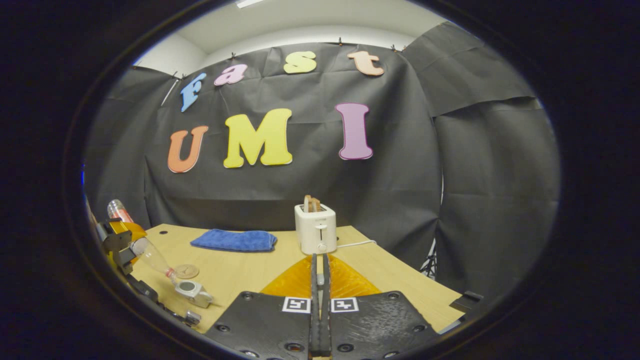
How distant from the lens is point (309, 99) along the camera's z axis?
688 mm

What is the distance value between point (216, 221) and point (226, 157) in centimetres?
38.8

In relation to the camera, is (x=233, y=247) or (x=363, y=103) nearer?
(x=233, y=247)

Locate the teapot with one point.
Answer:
[194, 294]

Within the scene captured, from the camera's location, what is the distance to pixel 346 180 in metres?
0.736

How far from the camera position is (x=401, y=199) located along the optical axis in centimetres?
70.0

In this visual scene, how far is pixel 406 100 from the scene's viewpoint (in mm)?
590

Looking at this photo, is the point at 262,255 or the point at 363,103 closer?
the point at 262,255

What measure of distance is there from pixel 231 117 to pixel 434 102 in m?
1.009

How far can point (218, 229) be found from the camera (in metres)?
0.766

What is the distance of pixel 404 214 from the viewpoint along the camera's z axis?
2.299 ft

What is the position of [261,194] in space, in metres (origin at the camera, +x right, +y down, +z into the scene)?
(-0.253, -0.001, 0.733)

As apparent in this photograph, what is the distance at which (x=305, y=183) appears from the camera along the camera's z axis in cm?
73.0

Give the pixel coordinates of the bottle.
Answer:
[150, 255]

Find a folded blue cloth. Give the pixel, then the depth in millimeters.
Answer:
[233,240], 603 millimeters

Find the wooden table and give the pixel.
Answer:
(240, 270)

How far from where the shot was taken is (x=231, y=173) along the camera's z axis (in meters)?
0.726

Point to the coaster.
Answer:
(186, 271)

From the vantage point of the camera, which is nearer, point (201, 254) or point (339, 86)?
point (201, 254)

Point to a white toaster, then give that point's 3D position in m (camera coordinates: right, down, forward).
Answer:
[315,230], at (-0.004, 0.125, 0.506)

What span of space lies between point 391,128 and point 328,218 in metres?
0.552

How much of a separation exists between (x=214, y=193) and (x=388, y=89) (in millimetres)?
1061

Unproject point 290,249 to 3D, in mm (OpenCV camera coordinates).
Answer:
(-98, 233, 589)
